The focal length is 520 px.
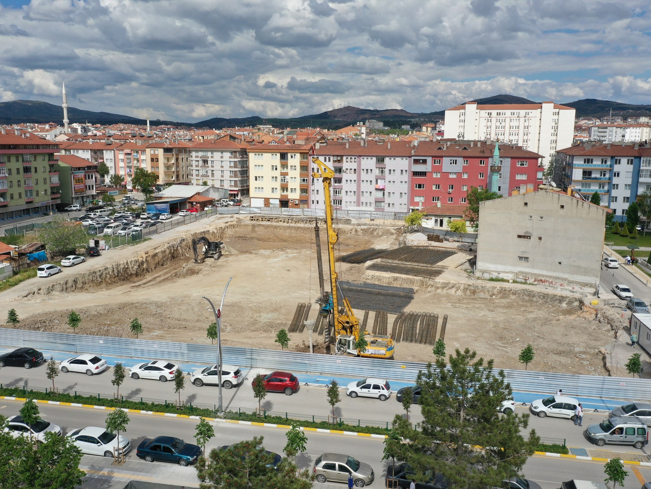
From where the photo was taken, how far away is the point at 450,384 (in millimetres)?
16528

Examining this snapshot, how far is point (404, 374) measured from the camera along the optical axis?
28.2m

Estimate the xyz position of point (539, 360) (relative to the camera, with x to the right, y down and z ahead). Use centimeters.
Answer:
(1407, 761, 3420)

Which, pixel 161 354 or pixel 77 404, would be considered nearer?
pixel 77 404

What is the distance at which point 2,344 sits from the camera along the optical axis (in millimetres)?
33090

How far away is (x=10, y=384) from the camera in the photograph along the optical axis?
28.3 metres

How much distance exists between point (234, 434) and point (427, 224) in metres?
54.7

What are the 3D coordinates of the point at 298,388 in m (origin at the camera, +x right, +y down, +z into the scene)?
(-1.48, 7.78, 28.06)

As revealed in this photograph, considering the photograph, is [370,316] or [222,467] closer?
[222,467]

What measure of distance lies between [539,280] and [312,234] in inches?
1451

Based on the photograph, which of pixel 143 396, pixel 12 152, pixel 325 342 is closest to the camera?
pixel 143 396

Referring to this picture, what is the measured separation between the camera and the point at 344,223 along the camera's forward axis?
7845cm

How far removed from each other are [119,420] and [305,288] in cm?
2957

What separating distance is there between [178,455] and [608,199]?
7706cm

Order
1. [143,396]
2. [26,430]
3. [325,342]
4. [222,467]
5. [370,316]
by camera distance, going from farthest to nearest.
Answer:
[370,316] > [325,342] > [143,396] > [26,430] > [222,467]

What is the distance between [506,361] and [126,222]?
57706mm

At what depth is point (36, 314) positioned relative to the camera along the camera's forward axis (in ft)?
130

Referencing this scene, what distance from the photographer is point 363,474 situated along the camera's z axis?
19566 millimetres

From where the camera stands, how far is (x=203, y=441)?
20734 mm

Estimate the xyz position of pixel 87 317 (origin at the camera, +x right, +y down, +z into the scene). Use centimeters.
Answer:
(-1847, 567, 4025)

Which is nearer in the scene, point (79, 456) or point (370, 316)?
point (79, 456)

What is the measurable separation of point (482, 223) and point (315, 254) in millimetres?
23230

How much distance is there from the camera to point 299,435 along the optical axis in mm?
19746
